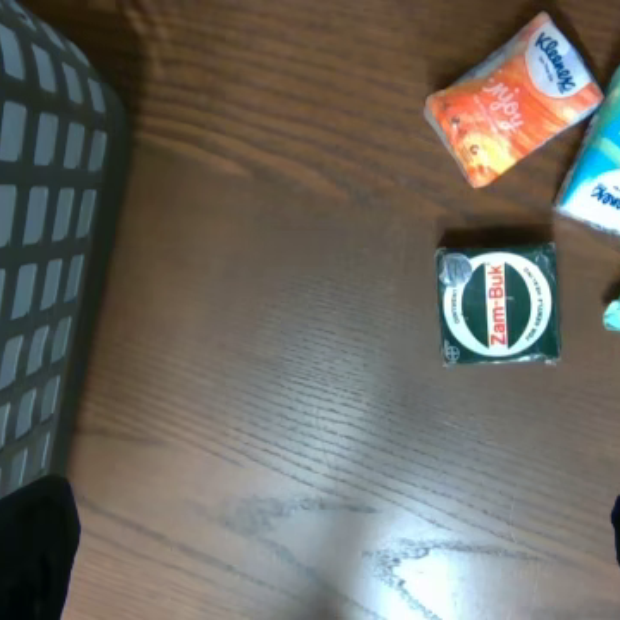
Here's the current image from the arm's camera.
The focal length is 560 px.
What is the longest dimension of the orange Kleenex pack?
around 7.4 cm

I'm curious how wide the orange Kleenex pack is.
around 5.0 cm

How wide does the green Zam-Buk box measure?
around 6.0 cm

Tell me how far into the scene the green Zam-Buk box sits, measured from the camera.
around 29.3 cm

